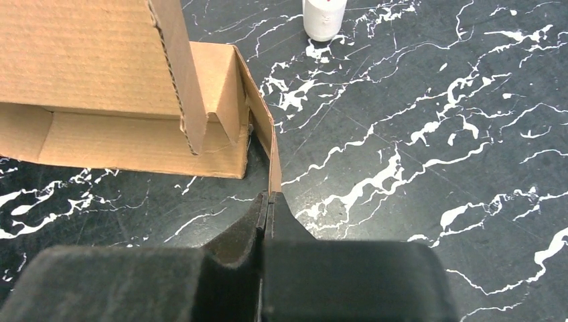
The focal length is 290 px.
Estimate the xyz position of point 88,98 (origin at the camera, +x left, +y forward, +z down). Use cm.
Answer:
(9.3, 13.7, -3.1)

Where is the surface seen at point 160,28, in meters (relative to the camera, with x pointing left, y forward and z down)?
(0.045, 0.105, -0.049)

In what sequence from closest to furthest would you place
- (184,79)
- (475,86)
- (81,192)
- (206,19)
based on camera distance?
(184,79), (81,192), (475,86), (206,19)

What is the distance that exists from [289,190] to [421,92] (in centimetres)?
14.6

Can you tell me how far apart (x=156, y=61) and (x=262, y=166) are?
0.445 ft

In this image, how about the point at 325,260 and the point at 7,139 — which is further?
the point at 7,139

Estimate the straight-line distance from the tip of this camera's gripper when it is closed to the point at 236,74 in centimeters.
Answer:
8.5

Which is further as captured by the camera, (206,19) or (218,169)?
(206,19)

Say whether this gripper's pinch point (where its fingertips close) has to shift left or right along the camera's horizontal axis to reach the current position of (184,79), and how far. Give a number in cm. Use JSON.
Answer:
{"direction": "left", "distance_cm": 3.6}

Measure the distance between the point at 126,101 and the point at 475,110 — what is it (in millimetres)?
267

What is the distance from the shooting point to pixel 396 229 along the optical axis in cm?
22.6

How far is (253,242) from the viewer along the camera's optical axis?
8.1 centimetres

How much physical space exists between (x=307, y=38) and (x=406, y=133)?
0.125m

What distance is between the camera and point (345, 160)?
240 millimetres

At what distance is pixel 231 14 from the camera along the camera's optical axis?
278mm

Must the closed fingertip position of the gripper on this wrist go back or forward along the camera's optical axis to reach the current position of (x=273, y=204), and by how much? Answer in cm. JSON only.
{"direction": "back", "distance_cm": 2.8}

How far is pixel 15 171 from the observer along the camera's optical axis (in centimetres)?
24.1

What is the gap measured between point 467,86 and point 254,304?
27.6 cm

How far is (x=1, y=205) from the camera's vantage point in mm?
234

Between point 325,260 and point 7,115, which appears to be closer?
point 325,260

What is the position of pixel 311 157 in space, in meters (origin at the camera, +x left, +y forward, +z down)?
(-0.022, 0.241, -0.005)

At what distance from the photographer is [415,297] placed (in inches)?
1.16

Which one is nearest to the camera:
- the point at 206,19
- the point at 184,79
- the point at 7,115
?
the point at 184,79

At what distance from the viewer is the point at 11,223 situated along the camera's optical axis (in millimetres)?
230

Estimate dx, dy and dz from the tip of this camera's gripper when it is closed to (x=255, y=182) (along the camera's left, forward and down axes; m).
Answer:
(0.016, 0.087, -0.002)

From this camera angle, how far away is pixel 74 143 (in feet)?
0.743

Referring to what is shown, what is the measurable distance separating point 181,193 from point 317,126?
125 millimetres
